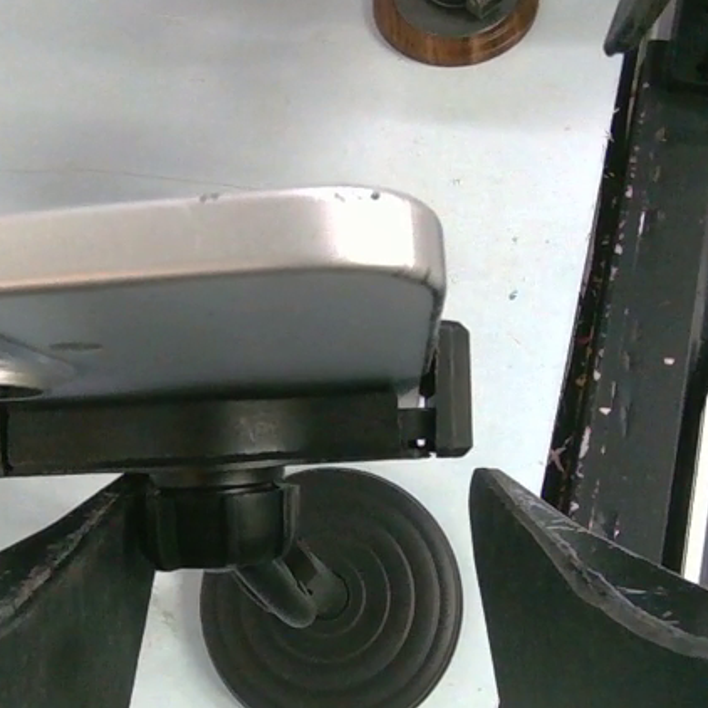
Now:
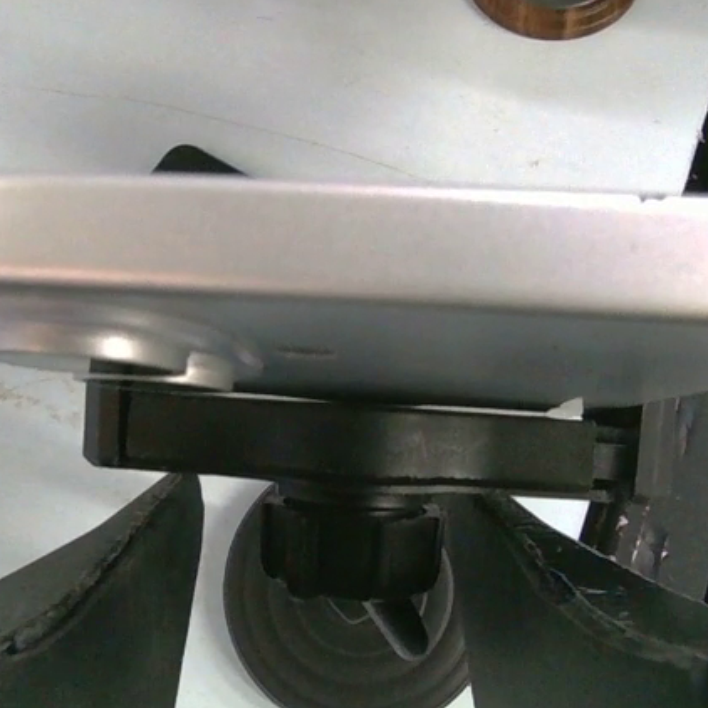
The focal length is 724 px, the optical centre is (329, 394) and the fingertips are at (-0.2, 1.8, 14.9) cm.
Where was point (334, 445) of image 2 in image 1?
[174, 433]
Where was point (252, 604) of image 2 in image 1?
[226, 624]
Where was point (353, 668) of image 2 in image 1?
[327, 675]
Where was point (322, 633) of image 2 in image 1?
[295, 644]
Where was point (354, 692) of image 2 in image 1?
[332, 698]
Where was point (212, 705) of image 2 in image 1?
out of view
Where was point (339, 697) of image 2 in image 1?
[319, 704]
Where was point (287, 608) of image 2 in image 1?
[260, 625]
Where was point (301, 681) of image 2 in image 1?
[281, 694]
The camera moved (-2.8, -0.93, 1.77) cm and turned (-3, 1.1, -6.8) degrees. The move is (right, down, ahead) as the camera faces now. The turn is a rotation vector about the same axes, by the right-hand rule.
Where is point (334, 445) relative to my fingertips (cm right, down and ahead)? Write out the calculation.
Match in image 1: (174, 433)
Lens distortion: small
With the camera's turn undone = (174, 433) rotated by (3, -1.1, 6.8) degrees = (158, 376)
Parallax in x = 158 − 334 = -176 px
Pixels from centre = 158 − 329 = -171 px
Depth = (focal length × move right − pixels from centre × move ahead) / parallax = (724 × (-2.8) − (-171) × 1.77) / (-176) = (-2027.2 − (-302.67)) / (-176) = -1724.53 / (-176) = 9.8 cm
Right of the camera = (x − centre x) × depth / focal length = (334 − 329) × 9.8 / 724 = 0.1 cm
Down from the camera = (y − centre y) × depth / focal length = (445 − 394) × 9.8 / 724 = 0.7 cm
From the fingertips = (right, down, depth) − fingertips = (0.1, 0.7, 9.8) − (-0.2, 1.8, 14.9) = (0.3, -1.1, -5.1) cm
Between the fingers? no
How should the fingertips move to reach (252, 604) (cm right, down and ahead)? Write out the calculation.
Match in image 1: (226, 624)
Lens distortion: small
With the camera's turn undone = (226, 624) rotated by (3, -1.1, 6.8) degrees = (189, 569)
Parallax in x = 189 − 252 = -63 px
Pixels from centre = 189 − 329 = -140 px
Depth = (focal length × move right − pixels from centre × move ahead) / parallax = (724 × (-2.8) − (-140) × 1.77) / (-63) = (-2027.2 − (-247.8)) / (-63) = -1779.4 / (-63) = 28.2 cm
Right of the camera = (x − centre x) × depth / focal length = (252 − 329) × 28.2 / 724 = -3.0 cm
Down from the camera = (y − centre y) × depth / focal length = (604 − 394) × 28.2 / 724 = 8.2 cm
From the fingertips = (right, down, depth) − fingertips = (-3.0, 8.2, 28.2) − (-0.2, 1.8, 14.9) = (-2.8, 6.4, 13.3) cm
Between the fingers? no
